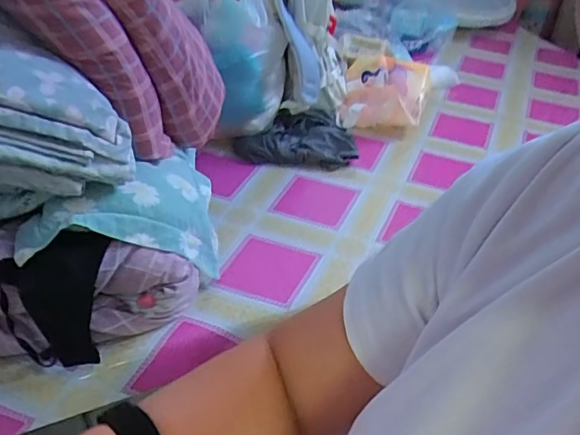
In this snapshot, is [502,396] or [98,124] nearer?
[502,396]

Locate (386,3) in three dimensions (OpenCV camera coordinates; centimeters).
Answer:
(32.3, -71.4, 174.3)

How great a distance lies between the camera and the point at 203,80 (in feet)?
3.18

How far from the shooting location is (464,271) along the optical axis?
0.24 meters

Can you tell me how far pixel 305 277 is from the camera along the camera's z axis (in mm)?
995

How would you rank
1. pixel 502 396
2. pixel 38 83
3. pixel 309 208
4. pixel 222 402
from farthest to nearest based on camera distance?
pixel 309 208 > pixel 38 83 > pixel 222 402 > pixel 502 396

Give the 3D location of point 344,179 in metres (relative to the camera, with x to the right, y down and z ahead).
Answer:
(0.128, -0.088, 1.223)

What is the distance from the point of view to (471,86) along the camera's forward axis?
1645 mm

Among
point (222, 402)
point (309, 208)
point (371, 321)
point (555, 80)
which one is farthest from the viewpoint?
point (555, 80)

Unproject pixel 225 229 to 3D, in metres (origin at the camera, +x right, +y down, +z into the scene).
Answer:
(-0.132, 0.024, 1.060)

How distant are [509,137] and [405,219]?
0.54 meters

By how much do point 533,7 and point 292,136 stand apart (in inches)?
56.79

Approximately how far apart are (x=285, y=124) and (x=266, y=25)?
0.842ft

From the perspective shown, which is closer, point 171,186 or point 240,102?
point 171,186

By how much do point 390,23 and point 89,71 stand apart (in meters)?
1.16

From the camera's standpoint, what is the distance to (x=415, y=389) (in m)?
0.24

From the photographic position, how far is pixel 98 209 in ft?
2.49

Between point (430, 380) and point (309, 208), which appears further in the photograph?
point (309, 208)

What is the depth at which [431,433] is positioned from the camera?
0.23m

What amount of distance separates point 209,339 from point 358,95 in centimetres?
83.5

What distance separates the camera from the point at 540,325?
0.21 meters

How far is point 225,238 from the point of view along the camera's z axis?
1.03 meters

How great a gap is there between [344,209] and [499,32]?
50.33 inches
